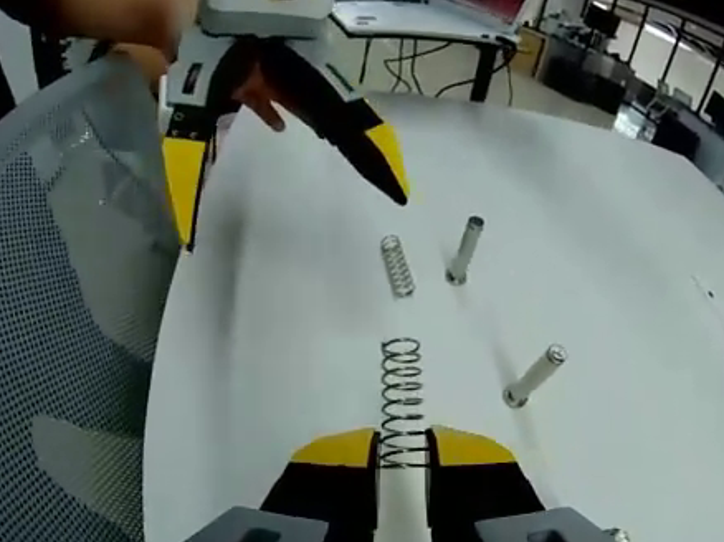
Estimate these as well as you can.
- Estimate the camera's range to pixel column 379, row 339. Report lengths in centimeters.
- 22.8 centimeters
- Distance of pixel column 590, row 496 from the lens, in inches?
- 5.9 inches
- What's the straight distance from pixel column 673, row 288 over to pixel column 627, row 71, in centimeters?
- 549.1 centimeters
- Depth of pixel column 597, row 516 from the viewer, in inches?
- 5.5 inches
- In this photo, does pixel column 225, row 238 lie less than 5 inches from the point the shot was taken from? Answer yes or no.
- no
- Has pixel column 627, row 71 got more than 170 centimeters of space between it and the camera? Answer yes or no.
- yes
